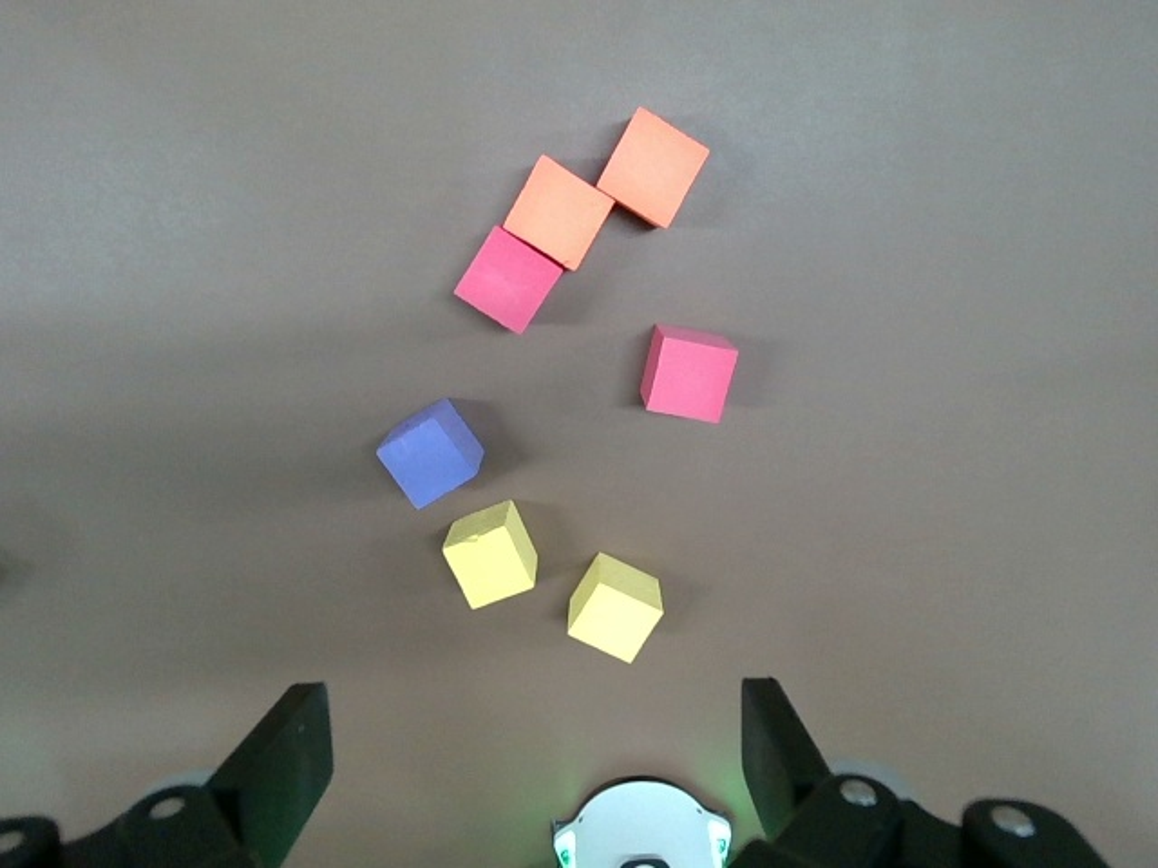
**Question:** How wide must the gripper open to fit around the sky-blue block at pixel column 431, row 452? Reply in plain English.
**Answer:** A grasp on the sky-blue block at pixel column 431, row 452 requires a jaw opening of about 0.073 metres.

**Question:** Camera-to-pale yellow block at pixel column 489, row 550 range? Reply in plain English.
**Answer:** The depth of the pale yellow block at pixel column 489, row 550 is 0.590 metres.

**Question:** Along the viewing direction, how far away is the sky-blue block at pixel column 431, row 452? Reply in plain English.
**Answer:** In camera coordinates, the sky-blue block at pixel column 431, row 452 has a depth of 0.560 metres.

